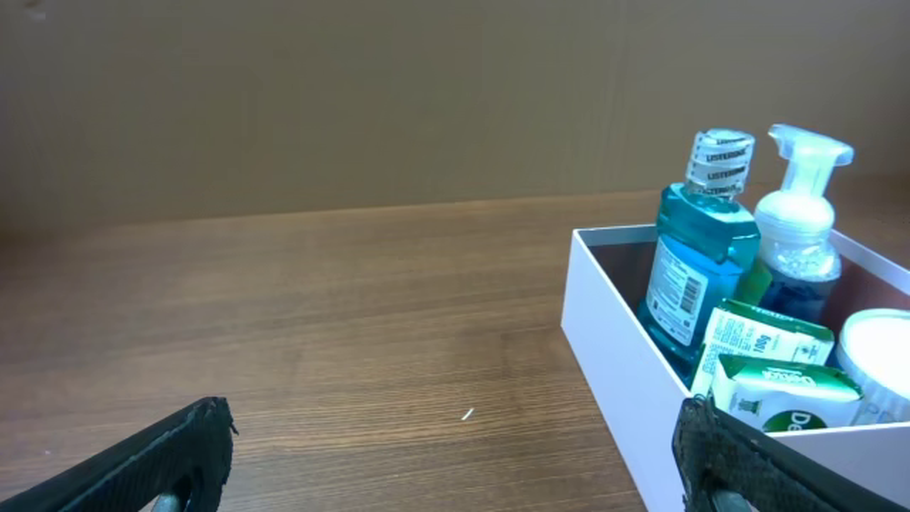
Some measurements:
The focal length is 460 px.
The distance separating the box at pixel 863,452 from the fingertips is 21.0 cm.
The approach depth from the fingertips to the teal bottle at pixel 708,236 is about 17.8 cm.
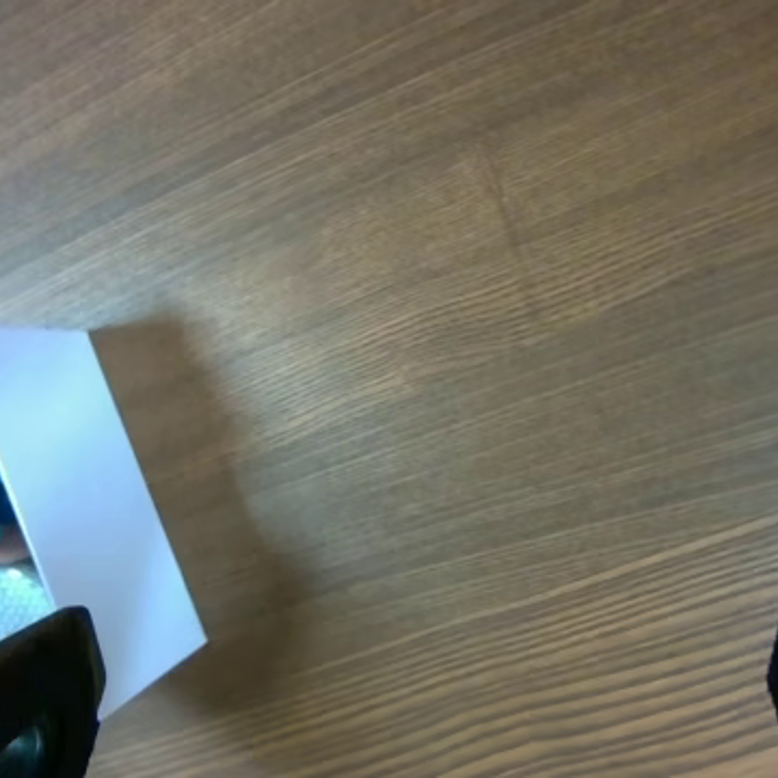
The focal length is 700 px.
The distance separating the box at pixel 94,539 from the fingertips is 30.1 cm.
